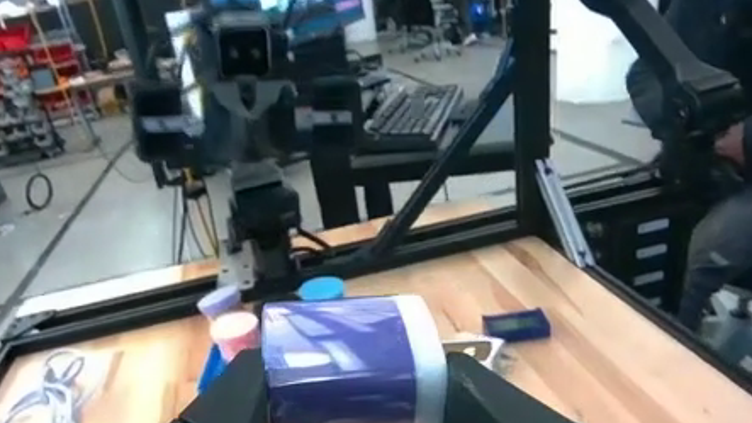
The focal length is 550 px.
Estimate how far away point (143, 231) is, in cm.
336.7
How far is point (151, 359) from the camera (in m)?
0.649
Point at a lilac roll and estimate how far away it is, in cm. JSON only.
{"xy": [355, 362], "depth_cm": 9.4}
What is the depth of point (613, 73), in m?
3.720
